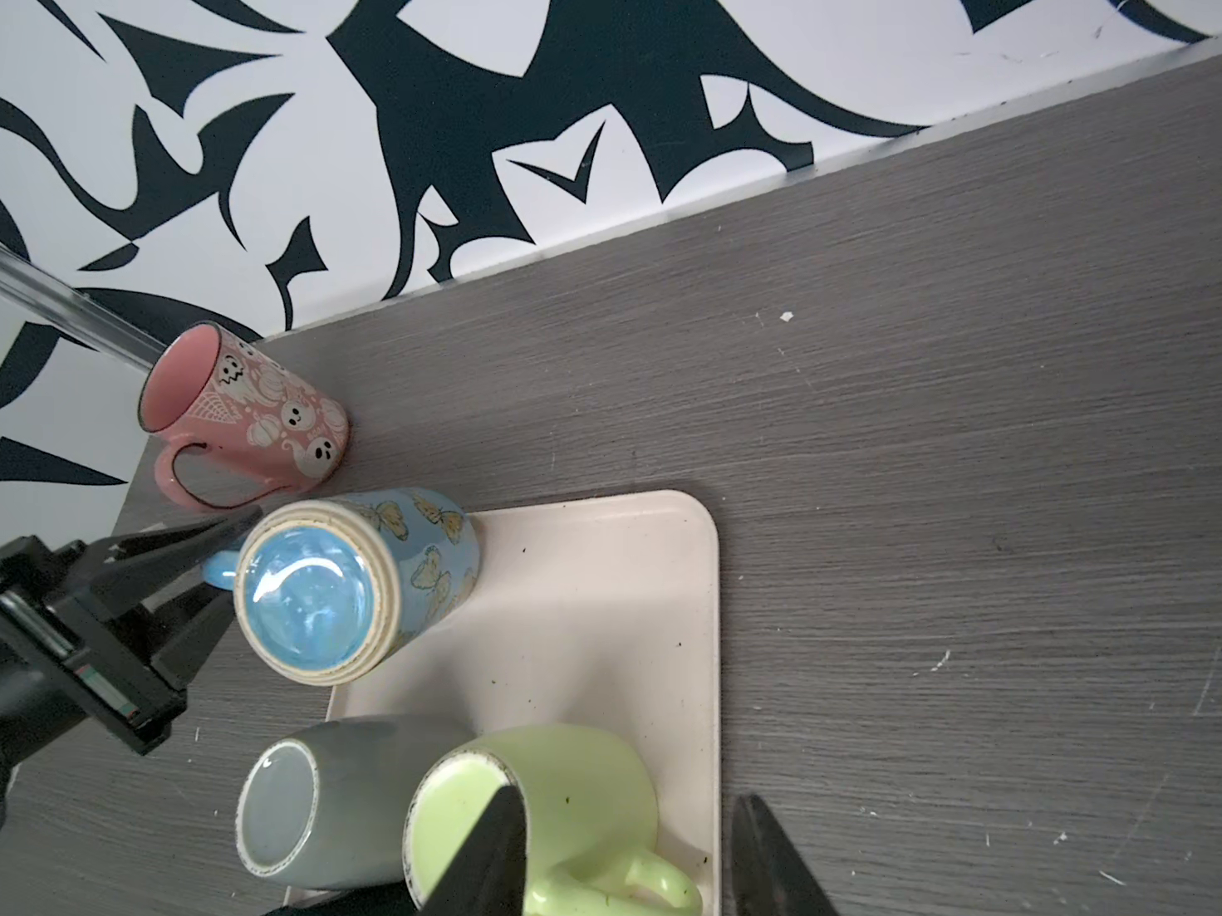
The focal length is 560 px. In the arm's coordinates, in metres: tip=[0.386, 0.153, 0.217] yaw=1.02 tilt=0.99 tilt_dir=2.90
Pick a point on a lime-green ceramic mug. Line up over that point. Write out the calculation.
Lime-green ceramic mug: pixel (584, 801)
Where the gripper would land: (821, 806)
Gap right in the picture ≈ -0.083 m
Gap up in the picture ≈ 0.002 m
Picture right, in the arm's axes = (cos(yaw), sin(yaw)) = (cos(1.02), sin(1.02)) = (0.523, 0.852)
Picture up, in the arm's axes = (-sin(yaw), cos(yaw)) = (-0.852, 0.523)
Move = gap right × picture right + gap up × picture up = -0.083 × (0.523, 0.852) + 0.002 × (-0.852, 0.523) = (-0.045, -0.070) m
Goal = tip + move = (0.386, 0.153) + (-0.045, -0.070) = (0.341, 0.083) m
Distance to move = √((-0.045)² + (-0.070)²) = 0.083 m
Already lined up (within 0.02 m)? 0.083 ≥ 0.02, so no
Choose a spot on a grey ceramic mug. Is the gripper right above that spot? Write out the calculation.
Grey ceramic mug: pixel (334, 801)
Where the gripper would land: (821, 806)
Gap right in the picture ≈ -0.196 m
Gap up in the picture ≈ 0.000 m
Picture right, in the arm's axes = (cos(yaw), sin(yaw)) = (cos(1.02), sin(1.02)) = (0.523, 0.852)
Picture up, in the arm's axes = (-sin(yaw), cos(yaw)) = (-0.852, 0.523)
Move = gap right × picture right + gap up × picture up = -0.196 × (0.523, 0.852) + 0.000 × (-0.852, 0.523) = (-0.103, -0.167) m
Goal = tip + move = (0.386, 0.153) + (-0.103, -0.167) = (0.283, -0.014) m
Distance to move = √((-0.103)² + (-0.167)²) = 0.196 m
Lined up (within 0.02 m)? 0.196 ≥ 0.02, so no
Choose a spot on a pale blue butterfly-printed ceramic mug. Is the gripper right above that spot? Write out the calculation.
Pale blue butterfly-printed ceramic mug: pixel (316, 585)
Where the gripper would land: (821, 806)
Gap right in the picture ≈ -0.203 m
Gap up in the picture ≈ 0.088 m
Picture right, in the arm's axes = (cos(yaw), sin(yaw)) = (cos(1.02), sin(1.02)) = (0.523, 0.852)
Picture up, in the arm's axes = (-sin(yaw), cos(yaw)) = (-0.852, 0.523)
Move = gap right × picture right + gap up × picture up = -0.203 × (0.523, 0.852) + 0.088 × (-0.852, 0.523) = (-0.181, -0.127) m
Goal = tip + move = (0.386, 0.153) + (-0.181, -0.127) = (0.205, 0.026) m
Distance to move = √((-0.181)² + (-0.127)²) = 0.221 m
Lined up (within 0.02 m)? 0.221 ≥ 0.02, so no
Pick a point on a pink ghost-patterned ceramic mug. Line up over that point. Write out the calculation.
Pink ghost-patterned ceramic mug: pixel (246, 412)
Where the gripper would land: (821, 806)
Gap right in the picture ≈ -0.356 m
Gap up in the picture ≈ 0.236 m
Picture right, in the arm's axes = (cos(yaw), sin(yaw)) = (cos(1.02), sin(1.02)) = (0.523, 0.852)
Picture up, in the arm's axes = (-sin(yaw), cos(yaw)) = (-0.852, 0.523)
Move = gap right × picture right + gap up × picture up = -0.356 × (0.523, 0.852) + 0.236 × (-0.852, 0.523) = (-0.387, -0.180) m
Goal = tip + move = (0.386, 0.153) + (-0.387, -0.180) = (-0.001, -0.027) m
Distance to move = √((-0.387)² + (-0.180)²) = 0.427 m
Already lined up (within 0.02 m)? 0.427 ≥ 0.02, so no
